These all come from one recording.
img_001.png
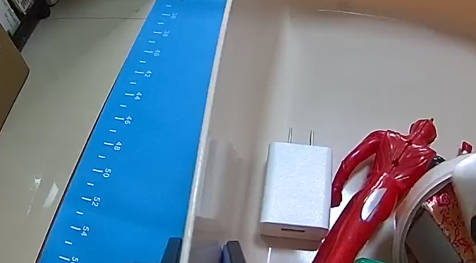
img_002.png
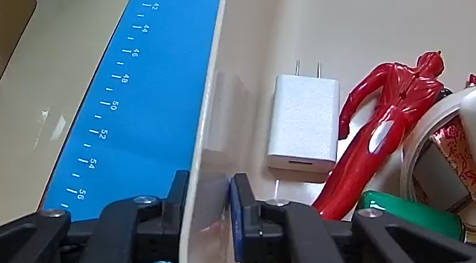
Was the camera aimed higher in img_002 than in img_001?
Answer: no
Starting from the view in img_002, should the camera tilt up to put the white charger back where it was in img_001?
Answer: yes
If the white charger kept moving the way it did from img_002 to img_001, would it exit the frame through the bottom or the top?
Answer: the bottom
